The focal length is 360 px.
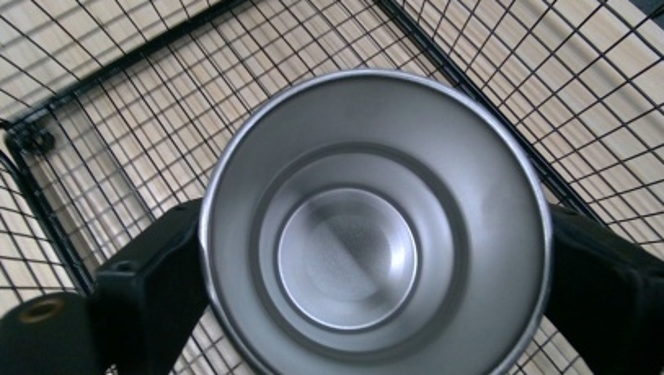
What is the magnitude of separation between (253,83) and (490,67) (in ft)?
0.429

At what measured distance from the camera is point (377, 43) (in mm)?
199

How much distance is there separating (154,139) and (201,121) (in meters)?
0.025

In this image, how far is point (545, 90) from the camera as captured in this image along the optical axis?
7.64 inches

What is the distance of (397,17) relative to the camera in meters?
0.200

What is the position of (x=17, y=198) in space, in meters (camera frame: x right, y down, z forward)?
(-0.151, 0.005, 0.169)

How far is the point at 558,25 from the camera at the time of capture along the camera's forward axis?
0.670 feet

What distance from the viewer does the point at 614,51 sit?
200 mm

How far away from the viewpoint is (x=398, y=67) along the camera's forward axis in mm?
194

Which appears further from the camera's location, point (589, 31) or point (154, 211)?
point (589, 31)

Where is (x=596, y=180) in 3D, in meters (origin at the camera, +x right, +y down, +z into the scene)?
(0.136, -0.004, 0.181)

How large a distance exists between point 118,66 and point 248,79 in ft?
0.227

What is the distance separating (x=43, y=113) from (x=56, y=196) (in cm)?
4.5

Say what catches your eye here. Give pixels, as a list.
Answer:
- steel cup (377, 237)

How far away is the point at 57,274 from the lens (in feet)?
0.529

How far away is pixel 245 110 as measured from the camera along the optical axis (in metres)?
0.186
